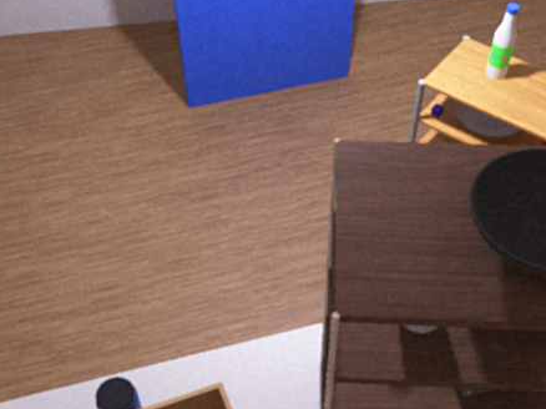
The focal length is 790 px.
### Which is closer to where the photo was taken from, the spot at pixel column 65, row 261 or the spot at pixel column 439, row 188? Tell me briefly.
Pretty sure it's the spot at pixel column 439, row 188.

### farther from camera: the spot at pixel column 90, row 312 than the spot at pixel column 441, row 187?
Yes

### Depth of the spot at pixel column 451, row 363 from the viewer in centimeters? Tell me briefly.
Roughly 101.5 cm.

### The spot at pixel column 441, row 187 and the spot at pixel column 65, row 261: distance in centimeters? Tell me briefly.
Around 210.6 cm.

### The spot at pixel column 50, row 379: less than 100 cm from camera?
No

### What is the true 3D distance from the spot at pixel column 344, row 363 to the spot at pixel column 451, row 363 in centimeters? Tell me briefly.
Straight line: 13.9 cm.

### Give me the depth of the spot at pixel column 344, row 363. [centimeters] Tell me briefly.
Estimated at 101.7 cm.

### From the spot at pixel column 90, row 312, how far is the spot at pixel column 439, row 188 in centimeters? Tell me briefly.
That's roughly 194.1 cm.

